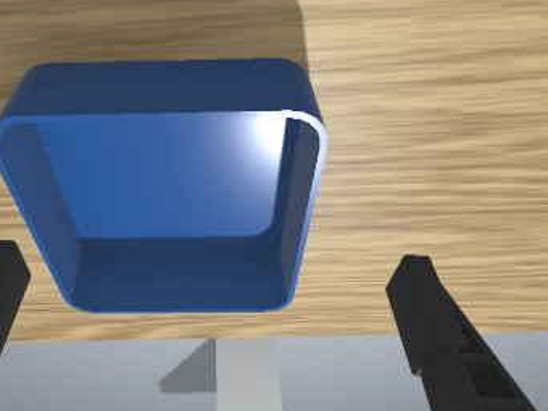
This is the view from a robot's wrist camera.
The bin seen at [165, 179] or the point at [50, 382], farther from camera?
The point at [50, 382].

How far into the scene is the point at [435, 210], counting from the camera?
0.427 m.

what depth is the point at [73, 210] at
0.369 m.

